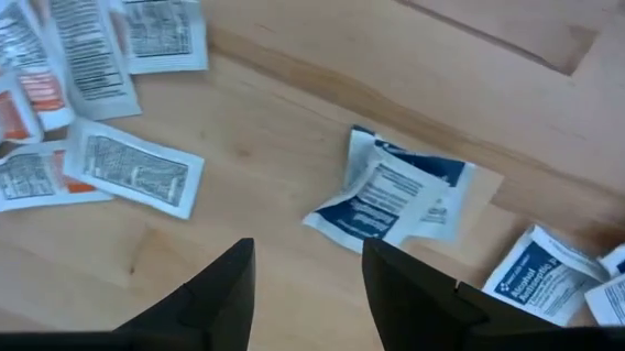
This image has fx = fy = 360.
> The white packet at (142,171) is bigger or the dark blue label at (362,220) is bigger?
the white packet
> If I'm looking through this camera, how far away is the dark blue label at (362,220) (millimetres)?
164 millimeters
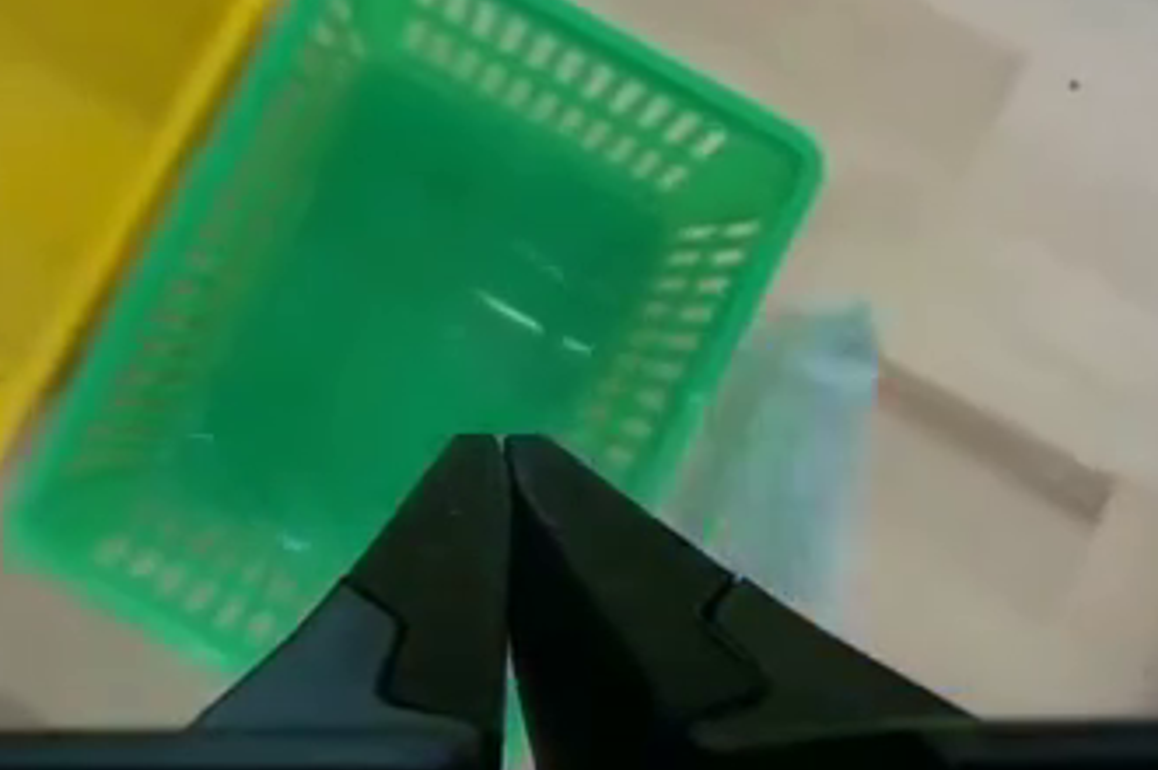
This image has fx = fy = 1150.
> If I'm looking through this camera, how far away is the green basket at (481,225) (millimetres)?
289 millimeters
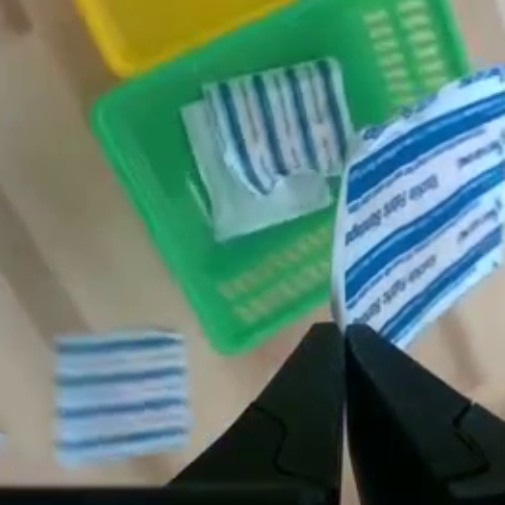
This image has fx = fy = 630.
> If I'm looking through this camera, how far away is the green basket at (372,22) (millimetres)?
294 millimeters
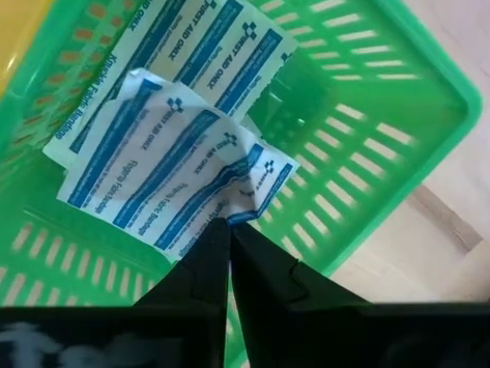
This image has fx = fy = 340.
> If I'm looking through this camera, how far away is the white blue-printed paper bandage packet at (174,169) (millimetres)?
113 millimeters
